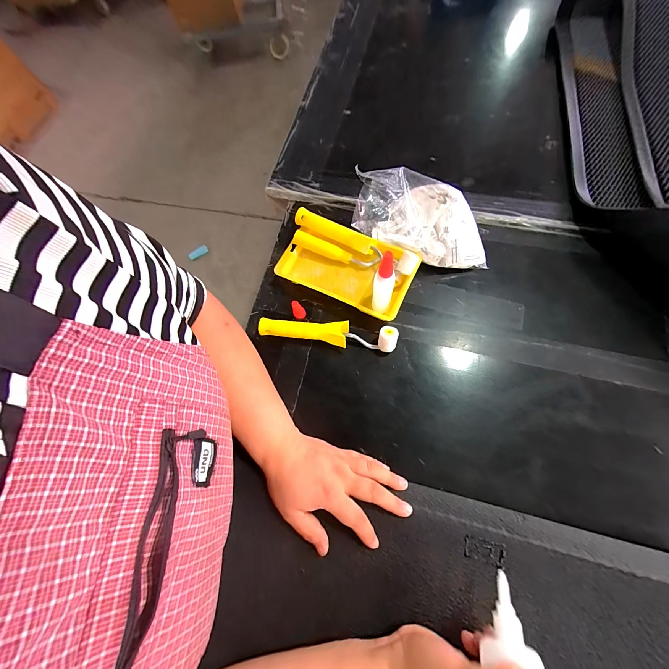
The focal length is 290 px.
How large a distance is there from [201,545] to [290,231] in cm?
45.1

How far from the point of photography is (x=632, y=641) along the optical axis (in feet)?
0.952

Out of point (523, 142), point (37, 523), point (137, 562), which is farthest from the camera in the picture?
point (523, 142)

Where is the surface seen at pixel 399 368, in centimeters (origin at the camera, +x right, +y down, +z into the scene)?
(9.4, 4.9, 41.3)

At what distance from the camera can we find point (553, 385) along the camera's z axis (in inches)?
15.27

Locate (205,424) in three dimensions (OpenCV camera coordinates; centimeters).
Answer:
(-11.2, 7.8, 25.0)

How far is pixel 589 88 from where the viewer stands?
0.568 metres

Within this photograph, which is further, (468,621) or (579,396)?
(579,396)

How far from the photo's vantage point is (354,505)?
0.318 m

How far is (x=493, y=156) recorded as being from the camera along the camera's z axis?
53.0 cm

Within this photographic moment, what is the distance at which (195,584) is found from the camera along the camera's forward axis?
0.216m

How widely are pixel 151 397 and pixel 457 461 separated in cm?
35.0

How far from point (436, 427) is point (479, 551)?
13.7 cm

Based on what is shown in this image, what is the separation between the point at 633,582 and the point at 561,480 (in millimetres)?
101

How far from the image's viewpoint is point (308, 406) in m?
0.407

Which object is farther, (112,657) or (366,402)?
(366,402)

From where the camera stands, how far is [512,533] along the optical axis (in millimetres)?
326

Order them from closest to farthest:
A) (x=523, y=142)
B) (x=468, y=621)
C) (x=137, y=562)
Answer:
(x=137, y=562) → (x=468, y=621) → (x=523, y=142)

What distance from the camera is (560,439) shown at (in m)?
0.367

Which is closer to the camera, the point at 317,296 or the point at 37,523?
the point at 37,523

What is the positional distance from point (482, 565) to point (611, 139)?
0.706 m

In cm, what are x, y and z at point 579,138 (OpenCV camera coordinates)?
(43.1, -34.5, 50.9)

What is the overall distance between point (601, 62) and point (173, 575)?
3.339 ft
